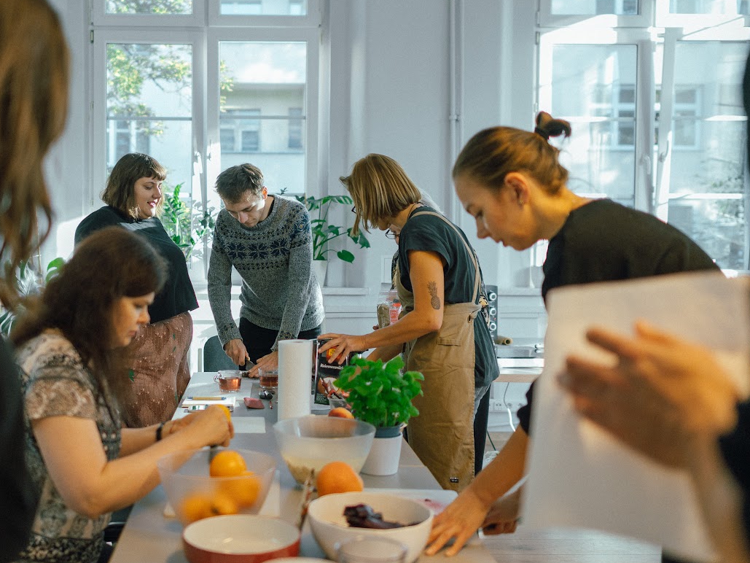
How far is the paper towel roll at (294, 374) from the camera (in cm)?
253.7
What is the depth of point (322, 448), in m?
1.960
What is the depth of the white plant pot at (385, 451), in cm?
213.3
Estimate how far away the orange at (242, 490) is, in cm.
167.8
